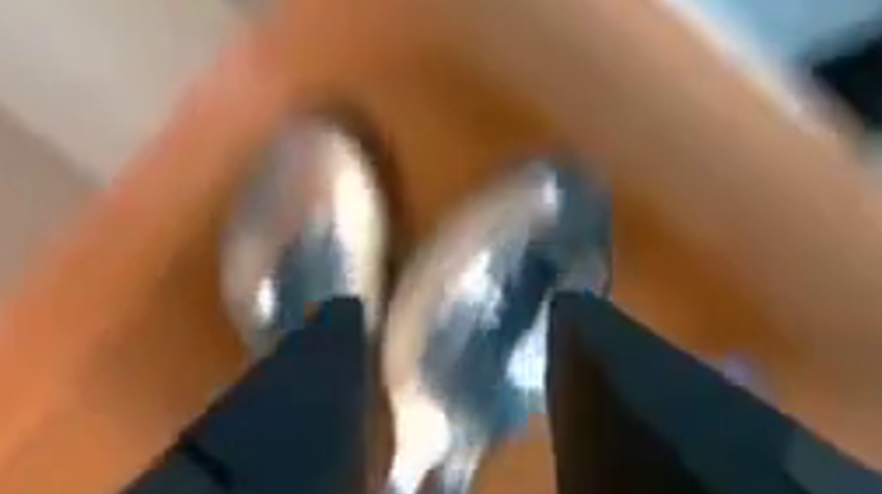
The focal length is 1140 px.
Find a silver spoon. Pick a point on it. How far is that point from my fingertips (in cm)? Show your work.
Where the fingertips would meet: at (463, 339), depth ~ 10.9 cm
Silver spoon: at (306, 229), depth ~ 18.1 cm
Ahead = object depth - fingertip depth = 18.1 - 10.9 = 7.2 cm
Right of the fingertips ~ -1.8 cm
Down from the fingertips ~ -0.5 cm
Distance = sqrt(ahead**2 + right**2 + down**2) = sqrt(7.2**2 + (-1.8)**2 + (-0.5)**2) = 7.4 cm
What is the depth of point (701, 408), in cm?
7.9
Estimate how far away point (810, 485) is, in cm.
6.7
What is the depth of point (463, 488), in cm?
17.7
